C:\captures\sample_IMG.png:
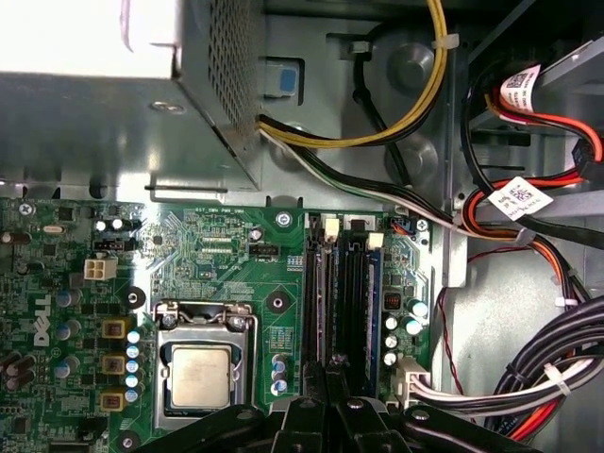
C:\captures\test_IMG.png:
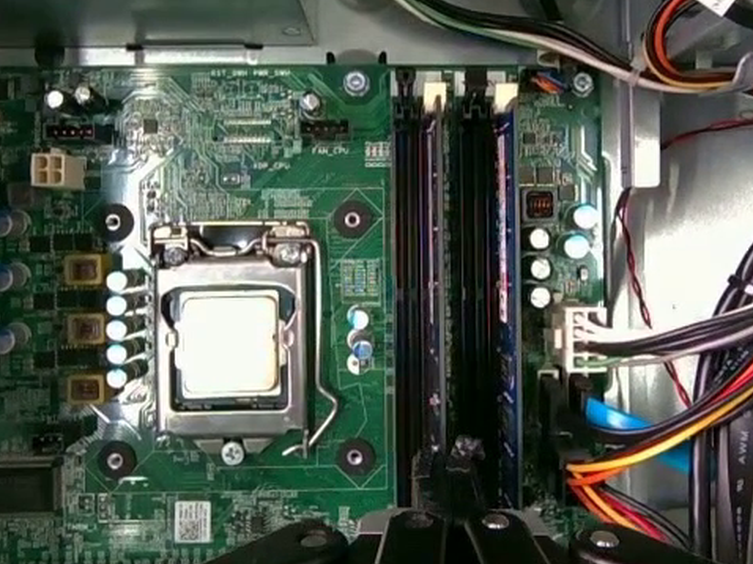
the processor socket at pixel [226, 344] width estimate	49 mm
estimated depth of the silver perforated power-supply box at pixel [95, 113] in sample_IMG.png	73 mm
